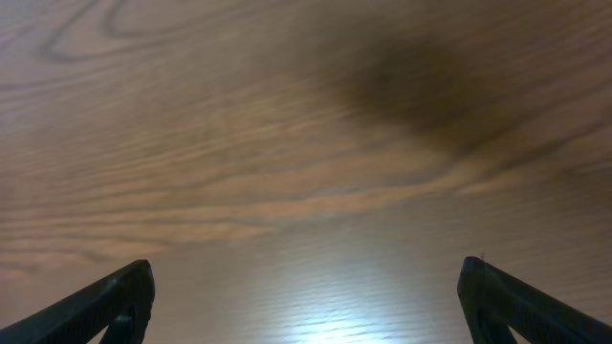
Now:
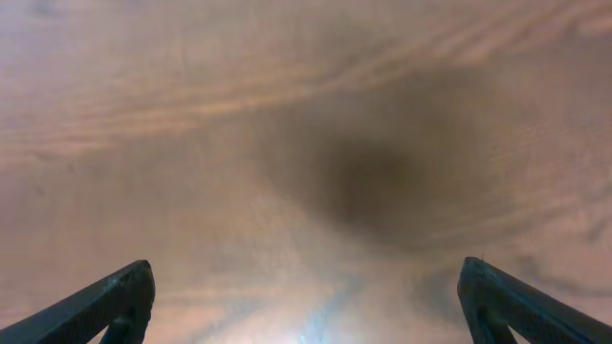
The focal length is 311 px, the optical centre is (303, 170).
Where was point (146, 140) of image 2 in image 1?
[202, 249]
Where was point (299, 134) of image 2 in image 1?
[394, 257]
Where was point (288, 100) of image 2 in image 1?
[375, 206]
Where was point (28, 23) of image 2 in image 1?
[41, 76]
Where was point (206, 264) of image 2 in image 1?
out of view
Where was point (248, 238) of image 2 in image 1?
out of view
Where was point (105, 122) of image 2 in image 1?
[151, 220]
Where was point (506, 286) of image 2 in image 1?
on the gripper
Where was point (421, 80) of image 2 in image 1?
[576, 184]
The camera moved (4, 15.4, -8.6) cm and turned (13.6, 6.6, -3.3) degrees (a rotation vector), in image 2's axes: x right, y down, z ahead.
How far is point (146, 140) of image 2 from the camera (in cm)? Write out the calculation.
Match in image 1: (202, 249)
Lens distortion: small
Without the rotation = (202, 249) rotated by (-13.6, -6.6, 3.3) degrees = (141, 333)
Parallax in y = 333 - 140 = 193 px
Pixels from centre = 333 - 170 = 163 px
Depth = (focal length * move down - pixels from centre * move ahead) / parallax = (311 * 15.4 - 163 * (-8.6)) / 193 = (4789.4 - (-1401.8)) / 193 = 6191.2 / 193 = 32.1 cm
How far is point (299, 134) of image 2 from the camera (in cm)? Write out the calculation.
Match in image 1: (394, 257)
Lens distortion: small
Without the rotation = (394, 257) rotated by (-13.6, -6.6, 3.3) degrees = (356, 345)
Parallax in y = 345 - 134 = 211 px
Pixels from centre = 345 - 170 = 175 px
Depth = (focal length * move down - pixels from centre * move ahead) / parallax = (311 * 15.4 - 175 * (-8.6)) / 211 = (4789.4 - (-1505)) / 211 = 6294.4 / 211 = 29.8 cm
